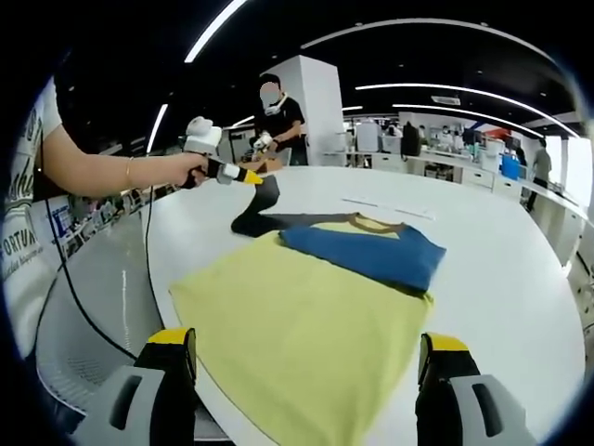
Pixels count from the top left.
(1) How far into the scene is the blue sleeve @ 371,255, counting from the camera (centimetres)? Return JSON.
Solution: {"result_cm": 31}
(2) Along the viewing direction, how far away is pixel 437,325 (centimetres)? Return JSON.
Solution: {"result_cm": 17}
(3) Depth ordering question: pixel 258,168 in front of pixel 424,163 relative to the camera? Return JSON.
Solution: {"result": true}
